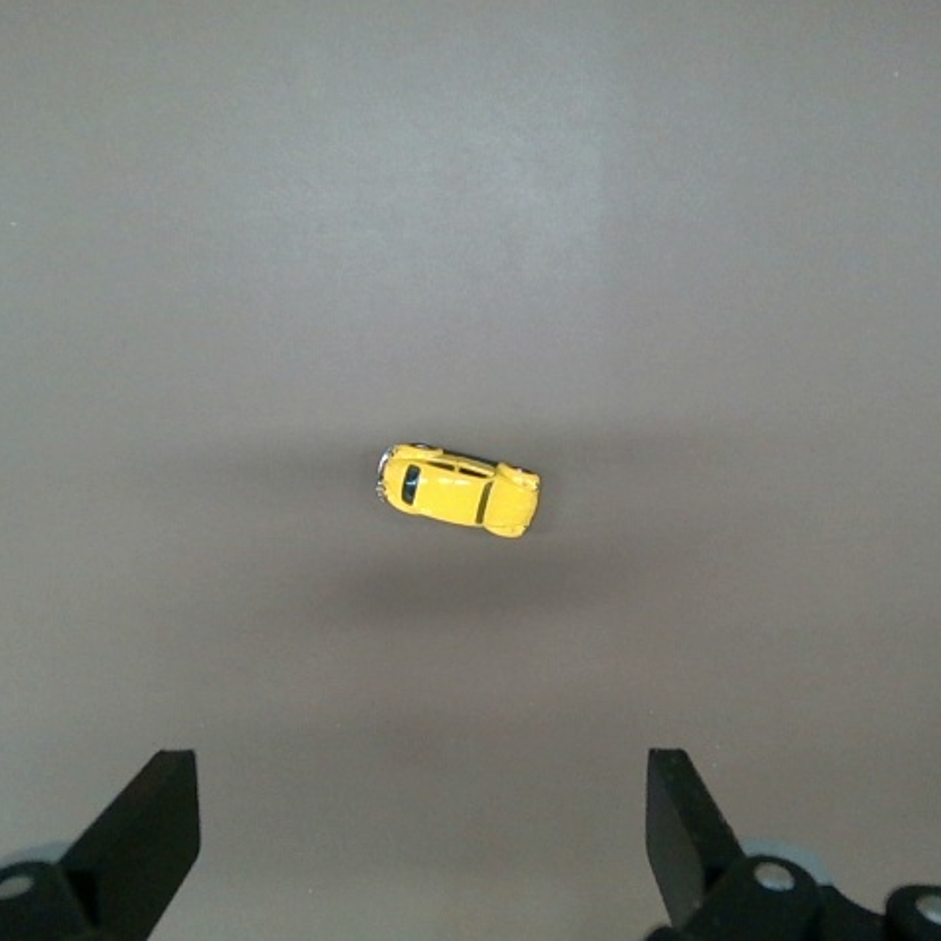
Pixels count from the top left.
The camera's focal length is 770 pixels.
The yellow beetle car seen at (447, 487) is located 338 millimetres from the end effector's fingertips.
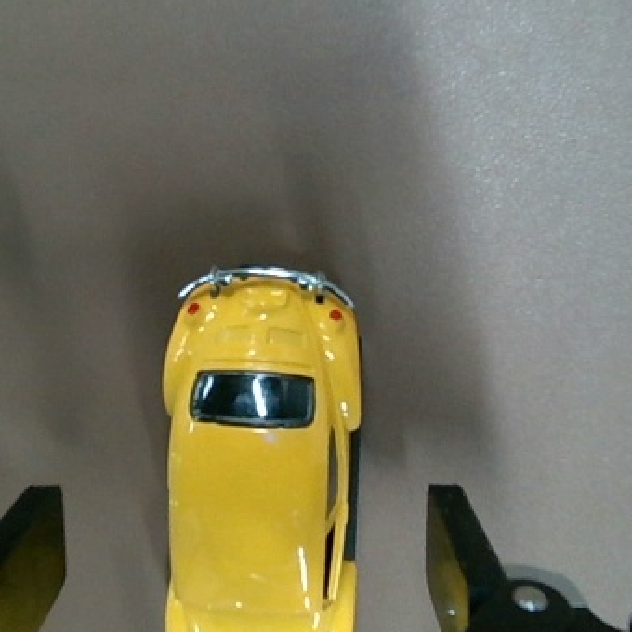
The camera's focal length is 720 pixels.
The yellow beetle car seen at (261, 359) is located 38 millimetres from the end effector's fingertips.
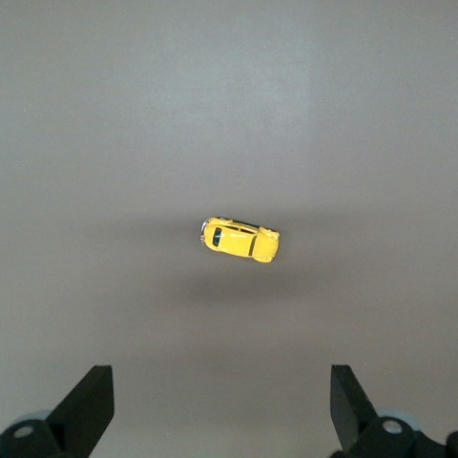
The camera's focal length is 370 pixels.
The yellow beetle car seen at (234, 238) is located 338 millimetres from the end effector's fingertips.
